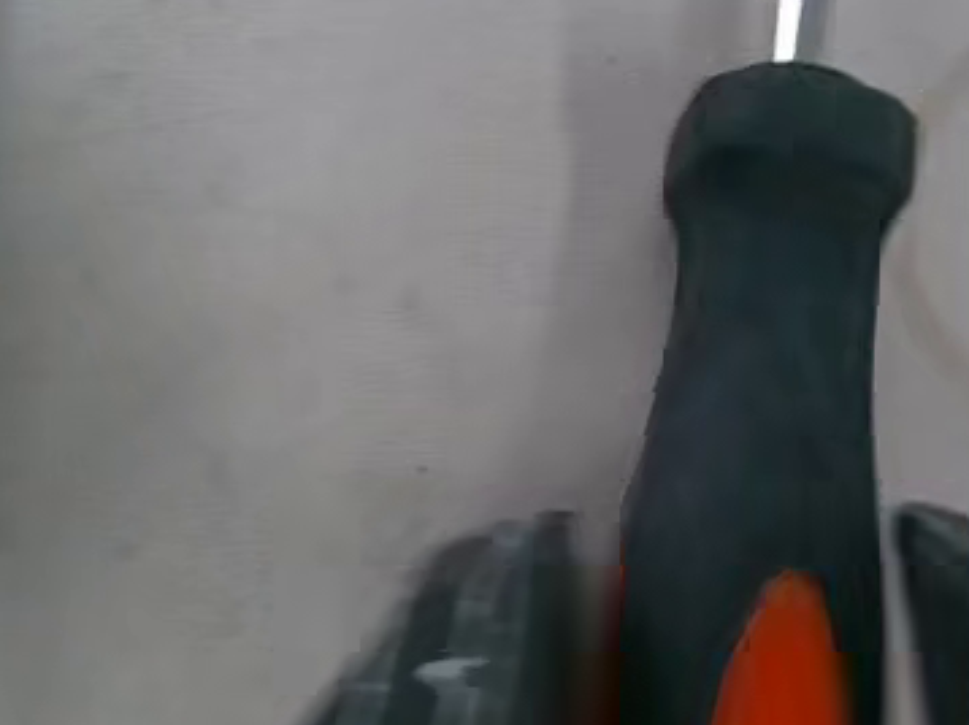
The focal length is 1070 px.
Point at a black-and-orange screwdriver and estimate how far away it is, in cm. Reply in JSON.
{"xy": [764, 680], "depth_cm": 8.3}
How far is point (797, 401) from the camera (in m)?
0.092
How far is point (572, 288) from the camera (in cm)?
11.1
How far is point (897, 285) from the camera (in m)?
0.118
